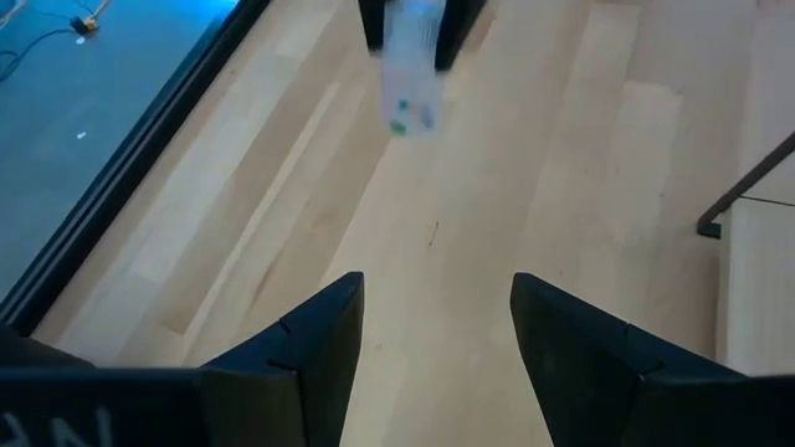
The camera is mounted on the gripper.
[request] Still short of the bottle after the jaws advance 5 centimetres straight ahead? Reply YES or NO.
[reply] YES
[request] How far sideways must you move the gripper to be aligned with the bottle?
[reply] 0.5 centimetres left
